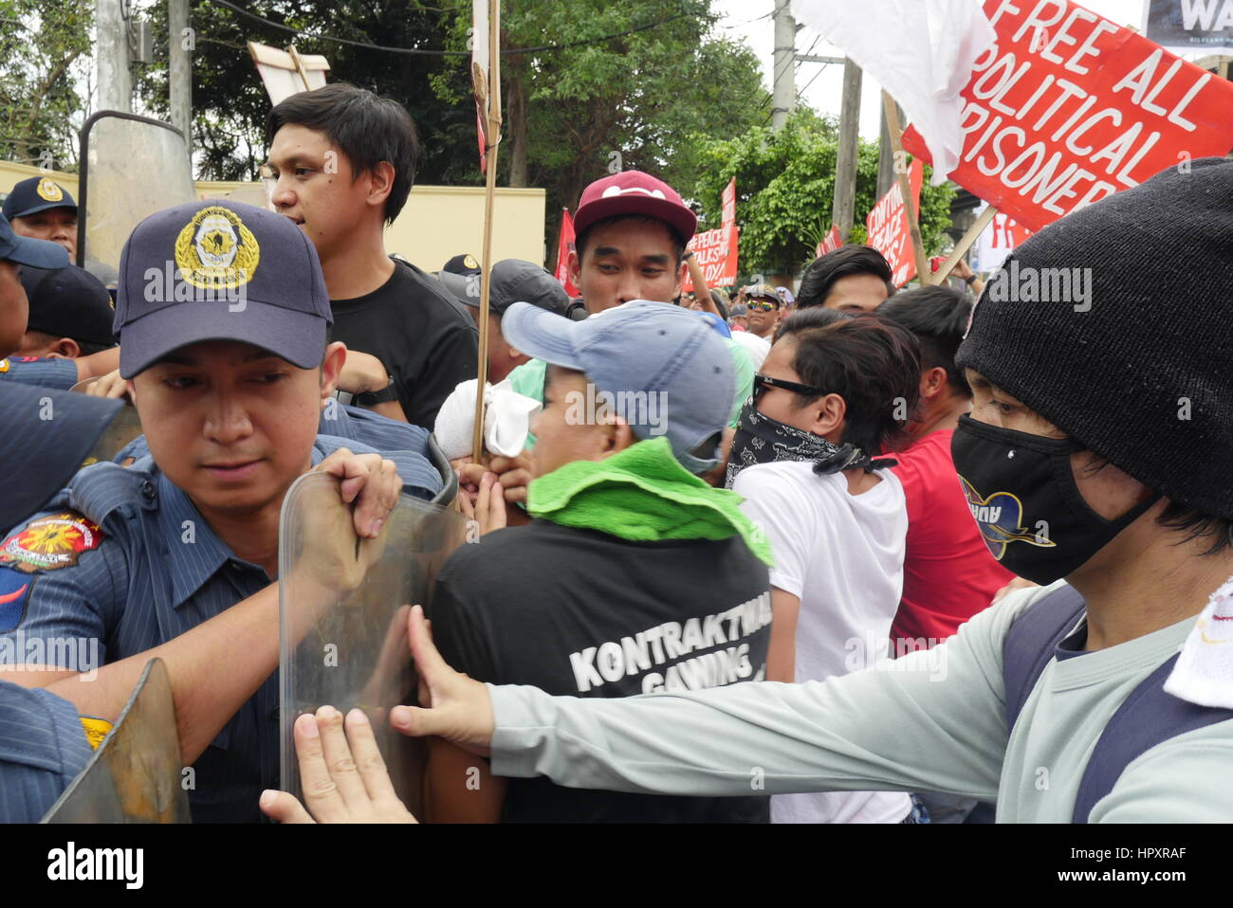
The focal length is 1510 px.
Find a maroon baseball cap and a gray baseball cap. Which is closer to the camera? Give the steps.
Maroon baseball cap: pixel (634, 202), depth ≈ 228.3 cm
Gray baseball cap: pixel (644, 369), depth ≈ 145.0 cm
Compare the depths: 145.0 < 228.3
Closer to the camera: gray baseball cap
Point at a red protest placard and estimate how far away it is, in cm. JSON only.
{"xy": [895, 227], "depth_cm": 394.6}
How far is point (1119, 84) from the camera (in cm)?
248.6
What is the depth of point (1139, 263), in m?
1.178
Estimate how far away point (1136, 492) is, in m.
1.213
